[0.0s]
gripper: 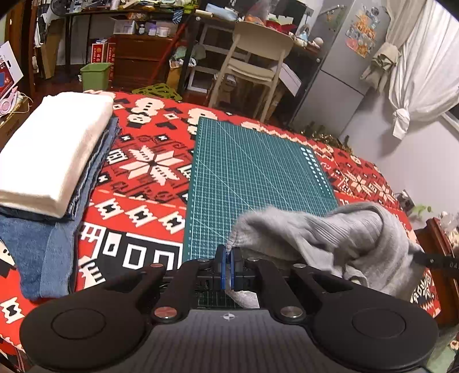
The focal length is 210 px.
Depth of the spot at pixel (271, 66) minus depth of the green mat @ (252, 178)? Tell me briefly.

Approximately 41.0 inches.

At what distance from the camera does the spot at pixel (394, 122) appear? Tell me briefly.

About 41.6 inches from the camera.

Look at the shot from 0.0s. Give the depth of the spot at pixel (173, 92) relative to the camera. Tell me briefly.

Looks like 55.8 inches.

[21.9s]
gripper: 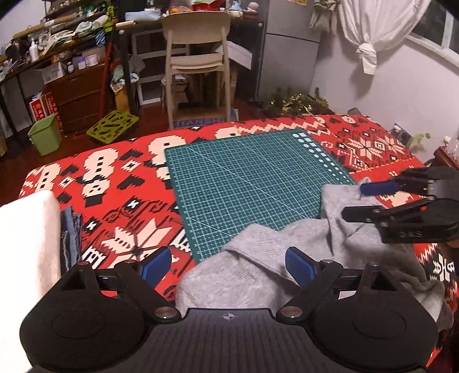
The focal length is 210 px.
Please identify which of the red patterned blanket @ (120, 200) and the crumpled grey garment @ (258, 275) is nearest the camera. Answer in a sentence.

The crumpled grey garment is nearer.

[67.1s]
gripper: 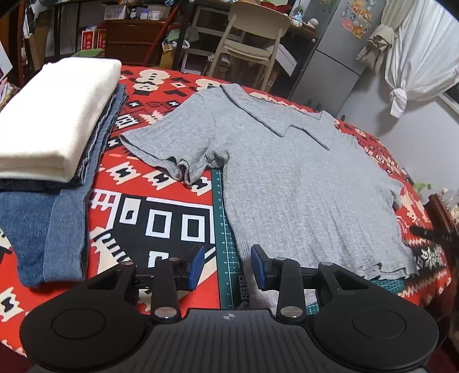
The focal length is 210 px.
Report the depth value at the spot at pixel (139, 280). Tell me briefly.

Estimated at 3.5 inches.

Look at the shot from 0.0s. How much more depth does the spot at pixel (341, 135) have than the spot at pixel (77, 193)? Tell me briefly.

Around 62.1 inches, I think.

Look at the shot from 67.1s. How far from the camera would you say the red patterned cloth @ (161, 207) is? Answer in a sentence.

It's 8.0 inches away.

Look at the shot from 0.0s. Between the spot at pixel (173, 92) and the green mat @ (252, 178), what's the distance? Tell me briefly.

54.5 inches or so.

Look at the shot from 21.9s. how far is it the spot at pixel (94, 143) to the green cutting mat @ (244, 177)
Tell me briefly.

Roughly 51.6 inches.

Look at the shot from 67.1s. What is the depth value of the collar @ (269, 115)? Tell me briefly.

Maybe 14.9 inches.

